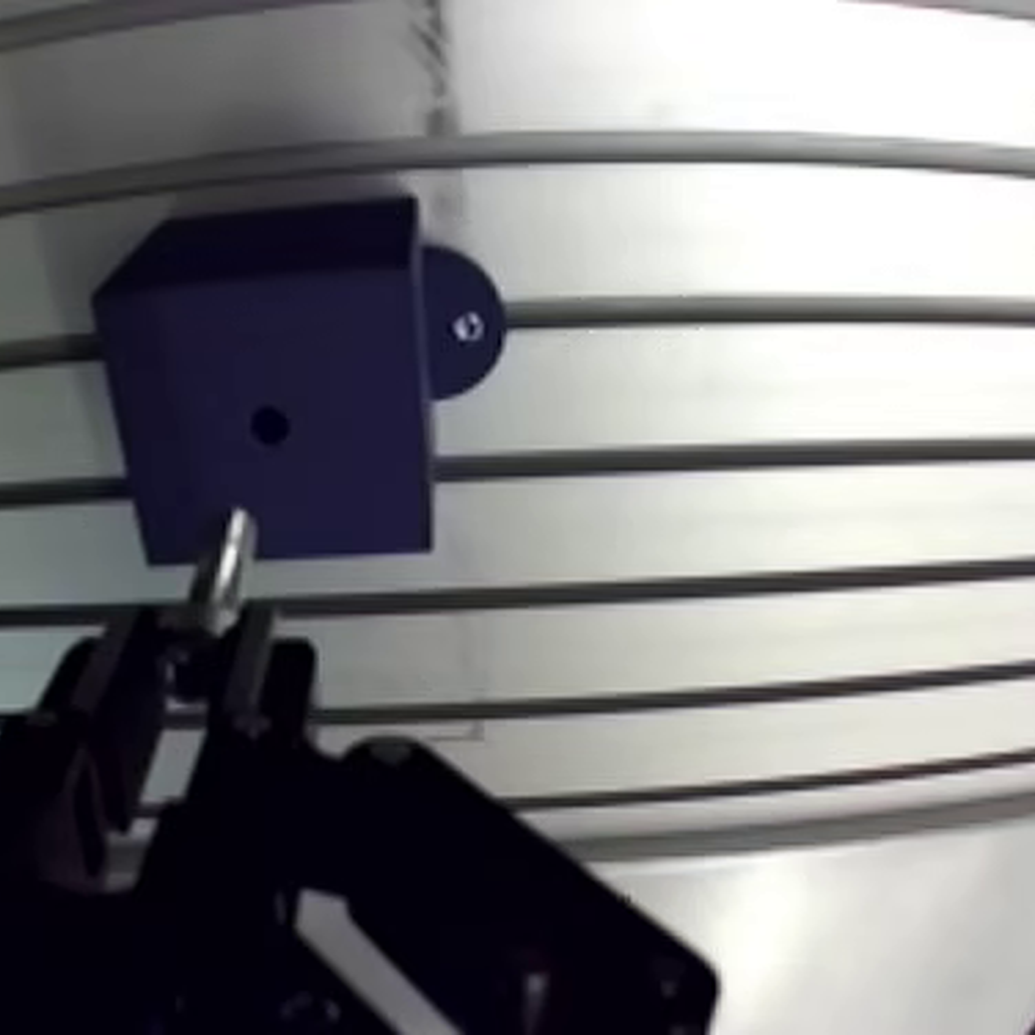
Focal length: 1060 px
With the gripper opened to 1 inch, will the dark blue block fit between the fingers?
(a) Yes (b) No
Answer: (b)
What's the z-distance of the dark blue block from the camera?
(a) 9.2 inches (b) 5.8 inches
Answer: (a)
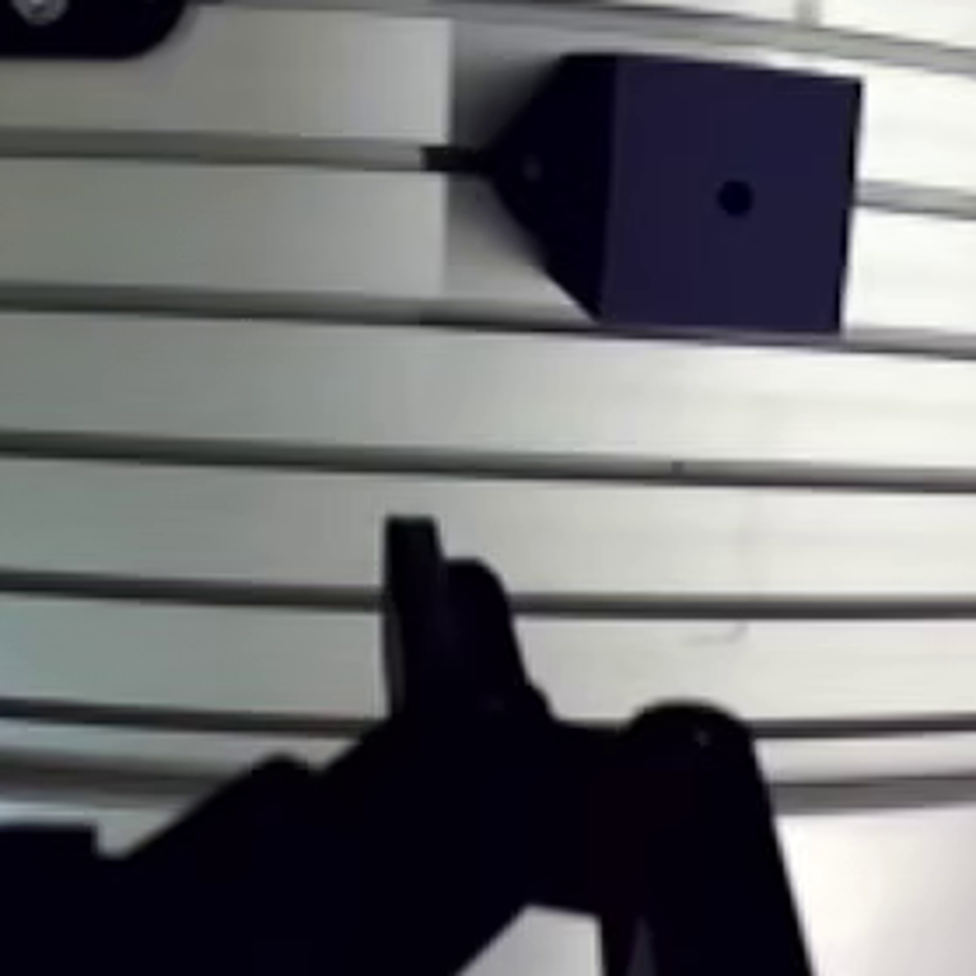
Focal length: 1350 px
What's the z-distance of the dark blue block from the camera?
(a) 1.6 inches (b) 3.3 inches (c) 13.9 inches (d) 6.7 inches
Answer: (c)
